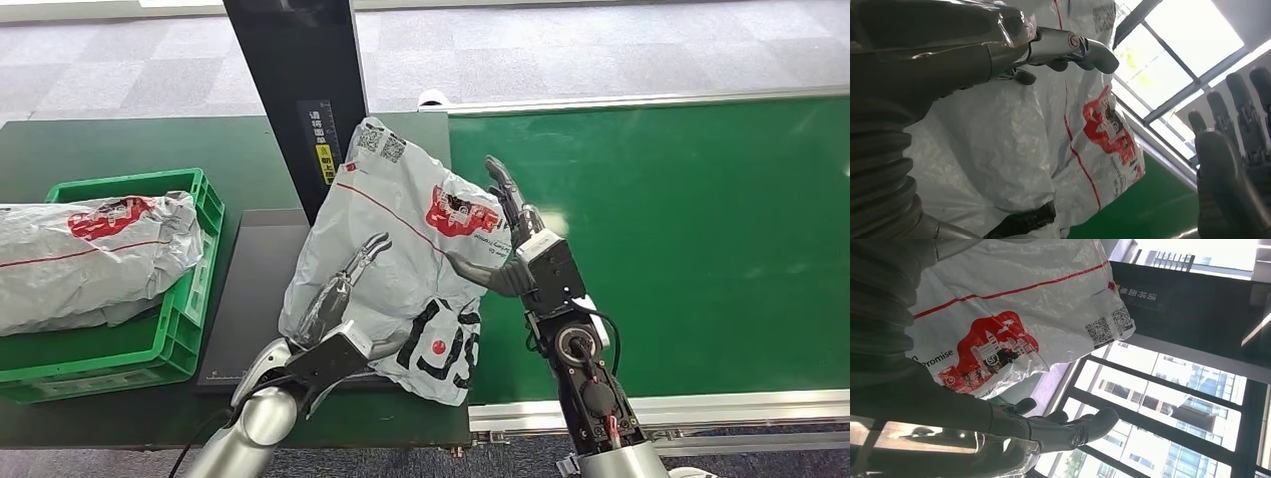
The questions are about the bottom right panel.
The depth of the surface at (1178, 330) is 29 cm.
The depth of the surface at (1208, 342) is 27 cm.
A straight line from the surface at (1208, 342) to the surface at (1178, 330) would be 4 cm long.
